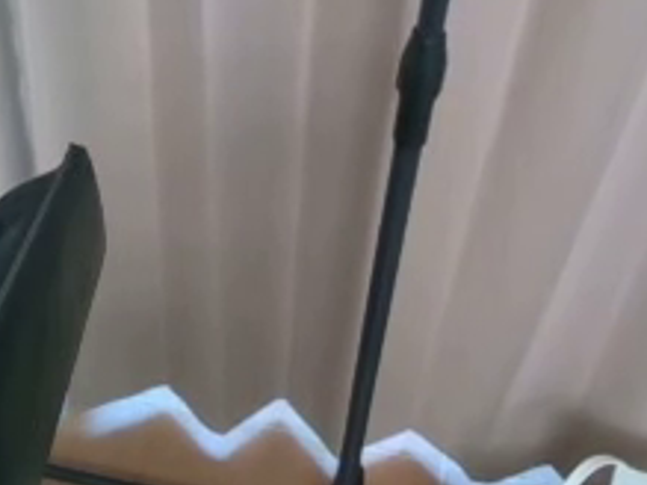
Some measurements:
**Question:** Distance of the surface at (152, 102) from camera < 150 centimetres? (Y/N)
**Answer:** Y

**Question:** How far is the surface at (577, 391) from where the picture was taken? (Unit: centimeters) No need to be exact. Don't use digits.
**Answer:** one hundred twenty-three centimetres

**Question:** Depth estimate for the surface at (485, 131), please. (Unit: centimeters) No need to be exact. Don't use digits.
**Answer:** one hundred centimetres

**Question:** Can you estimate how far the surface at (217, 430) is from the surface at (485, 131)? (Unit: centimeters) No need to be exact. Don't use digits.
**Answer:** sixty-one centimetres

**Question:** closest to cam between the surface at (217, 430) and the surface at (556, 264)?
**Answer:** the surface at (556, 264)

